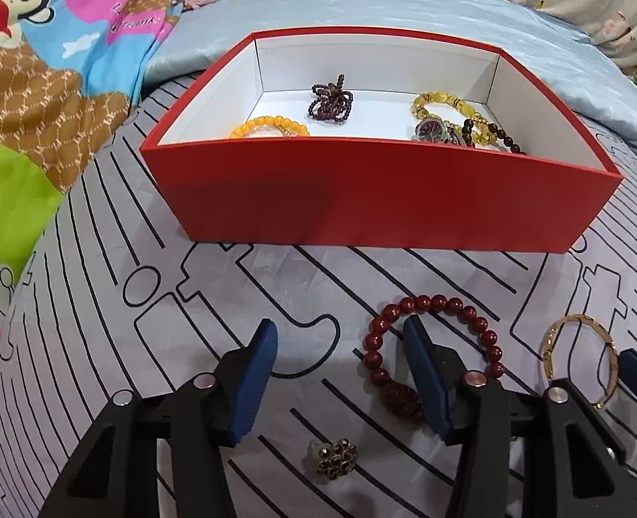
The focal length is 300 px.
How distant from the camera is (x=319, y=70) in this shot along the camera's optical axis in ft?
0.737

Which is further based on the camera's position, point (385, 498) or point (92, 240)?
point (92, 240)

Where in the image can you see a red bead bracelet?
(373, 342)

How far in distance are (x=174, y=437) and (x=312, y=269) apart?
0.328ft

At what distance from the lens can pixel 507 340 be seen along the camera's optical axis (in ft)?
0.375

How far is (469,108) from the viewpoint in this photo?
0.681 feet

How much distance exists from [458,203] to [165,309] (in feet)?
0.481

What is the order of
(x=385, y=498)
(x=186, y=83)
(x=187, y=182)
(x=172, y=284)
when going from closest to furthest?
(x=385, y=498), (x=187, y=182), (x=172, y=284), (x=186, y=83)

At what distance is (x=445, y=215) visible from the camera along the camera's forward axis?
11.9 cm

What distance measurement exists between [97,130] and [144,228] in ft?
0.719

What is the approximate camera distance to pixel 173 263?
0.149 metres

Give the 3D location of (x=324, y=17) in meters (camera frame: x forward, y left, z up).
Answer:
(0.304, -0.002, 0.328)

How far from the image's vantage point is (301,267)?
143 mm

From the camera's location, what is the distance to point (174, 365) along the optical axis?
12.0cm

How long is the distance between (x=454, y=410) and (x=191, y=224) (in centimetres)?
14.0

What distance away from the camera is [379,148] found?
0.093 metres

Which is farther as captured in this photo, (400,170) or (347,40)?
(347,40)

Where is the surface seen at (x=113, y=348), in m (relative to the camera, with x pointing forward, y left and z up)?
(0.123, 0.109, -0.048)
